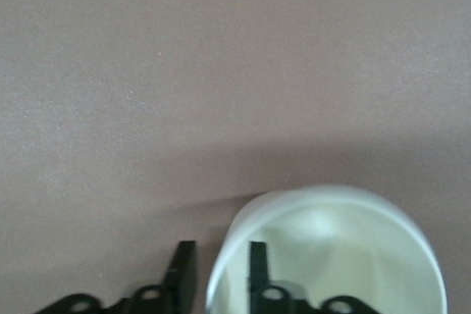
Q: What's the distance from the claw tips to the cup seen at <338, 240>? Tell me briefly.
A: The separation between the fingertips and the cup seen at <338, 240> measures 6.0 centimeters.
